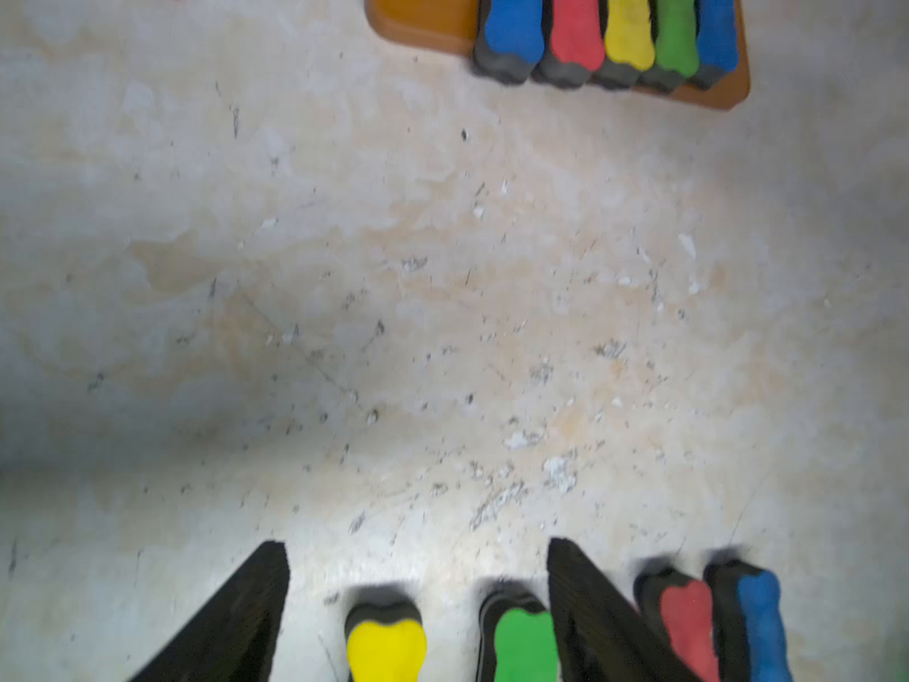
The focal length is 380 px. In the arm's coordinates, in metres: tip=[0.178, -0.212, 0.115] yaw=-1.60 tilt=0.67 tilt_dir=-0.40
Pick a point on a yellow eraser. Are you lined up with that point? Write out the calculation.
Yellow eraser: at (387, 646)
Spot straight below the gripper: (368, 478)
Offset right in the picture ≈ 0.007 m
Offset up in the picture ≈ -0.067 m
Picture right, in the arm's axes = (cos(yaw), sin(yaw)) = (cos(-1.60), sin(-1.60)) = (-0.029, -1.000)
Picture up, in the arm's axes = (-sin(yaw), cos(yaw)) = (1.000, -0.029)
Move = offset right * picture right + offset up * picture up = 0.007 * (-0.029, -1.000) + (-0.067) * (1.000, -0.029) = (-0.067, -0.005) m
Goal = tip + move = (0.178, -0.212) + (-0.067, -0.005) = (0.111, -0.217) m
Length of the move = sqrt((-0.067)^2 + (-0.005)^2) = 0.067 m
Lined up (within 0.02 m)? 0.067 >= 0.02, so no
